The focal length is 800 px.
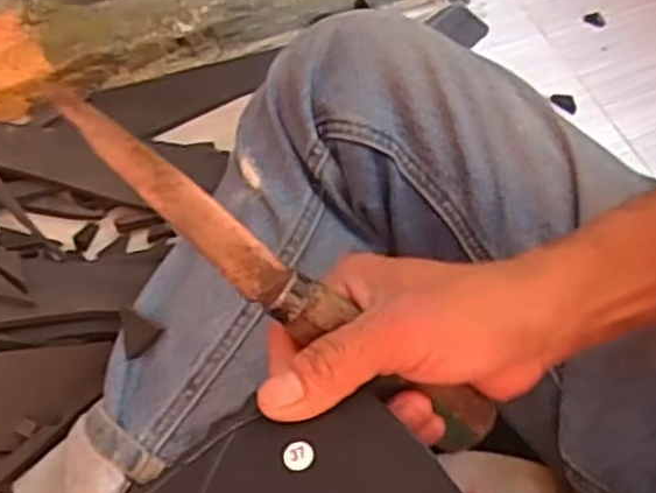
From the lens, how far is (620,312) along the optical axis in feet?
1.081

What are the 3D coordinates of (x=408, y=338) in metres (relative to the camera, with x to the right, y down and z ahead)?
(0.029, 0.033, 0.286)

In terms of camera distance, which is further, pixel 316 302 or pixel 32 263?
pixel 32 263

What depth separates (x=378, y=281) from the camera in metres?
0.312

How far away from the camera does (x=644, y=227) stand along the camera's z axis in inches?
13.10

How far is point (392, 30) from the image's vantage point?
18.10 inches

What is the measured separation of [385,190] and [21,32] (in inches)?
14.21

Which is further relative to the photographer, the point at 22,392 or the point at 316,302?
the point at 22,392

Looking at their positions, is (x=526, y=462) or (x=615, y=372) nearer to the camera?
(x=615, y=372)

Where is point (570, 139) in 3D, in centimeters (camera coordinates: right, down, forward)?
(14.2, -6.3, 46.6)

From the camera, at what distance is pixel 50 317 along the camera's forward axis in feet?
1.729

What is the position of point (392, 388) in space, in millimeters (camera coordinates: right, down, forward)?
(25, 55, 308)

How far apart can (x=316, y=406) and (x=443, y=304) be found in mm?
60

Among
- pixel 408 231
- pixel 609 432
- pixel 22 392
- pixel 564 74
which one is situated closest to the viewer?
pixel 609 432

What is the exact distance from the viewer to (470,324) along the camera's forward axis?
11.48 inches

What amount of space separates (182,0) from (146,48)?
0.052 metres

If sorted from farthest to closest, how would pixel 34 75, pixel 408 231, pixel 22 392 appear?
1. pixel 34 75
2. pixel 22 392
3. pixel 408 231

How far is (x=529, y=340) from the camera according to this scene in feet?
0.998

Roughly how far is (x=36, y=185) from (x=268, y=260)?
357 millimetres

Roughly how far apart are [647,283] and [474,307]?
0.287ft

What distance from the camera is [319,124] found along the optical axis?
0.457m

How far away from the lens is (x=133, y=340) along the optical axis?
463mm

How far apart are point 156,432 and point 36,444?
0.102 meters
